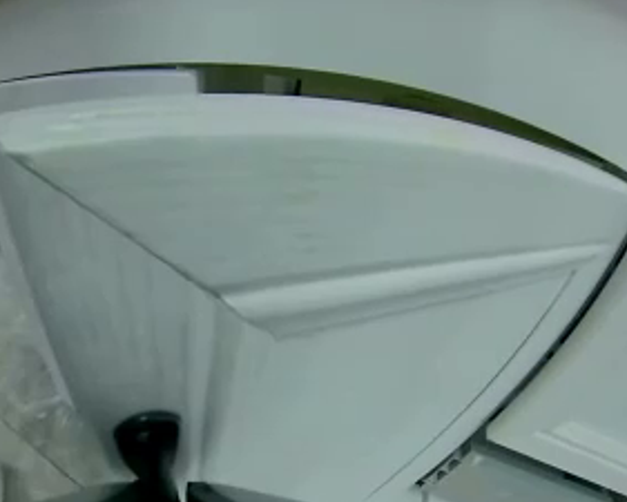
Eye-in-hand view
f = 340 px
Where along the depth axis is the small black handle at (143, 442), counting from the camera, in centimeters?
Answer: about 8.0 centimeters
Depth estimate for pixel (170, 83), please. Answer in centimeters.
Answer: about 22.2 centimeters
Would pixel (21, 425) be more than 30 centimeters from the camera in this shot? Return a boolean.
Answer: true
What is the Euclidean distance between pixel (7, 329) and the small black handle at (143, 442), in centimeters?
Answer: about 99.5 centimeters
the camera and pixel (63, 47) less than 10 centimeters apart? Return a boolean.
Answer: false
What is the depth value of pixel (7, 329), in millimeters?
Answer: about 662 millimeters
